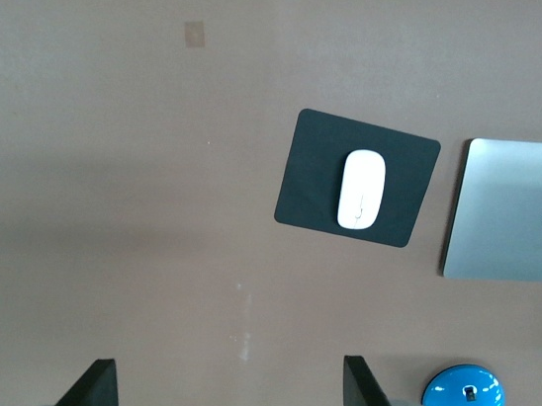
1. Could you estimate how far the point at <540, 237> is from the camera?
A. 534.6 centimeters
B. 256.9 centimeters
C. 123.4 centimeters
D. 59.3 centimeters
D.
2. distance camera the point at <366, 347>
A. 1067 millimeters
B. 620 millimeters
B.
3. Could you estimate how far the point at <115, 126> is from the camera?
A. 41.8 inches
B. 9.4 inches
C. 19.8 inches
C.
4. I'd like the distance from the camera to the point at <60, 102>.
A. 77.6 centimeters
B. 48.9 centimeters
B.
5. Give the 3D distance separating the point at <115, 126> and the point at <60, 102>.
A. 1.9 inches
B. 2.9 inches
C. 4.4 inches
B.
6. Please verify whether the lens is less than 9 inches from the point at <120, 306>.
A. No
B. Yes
A.
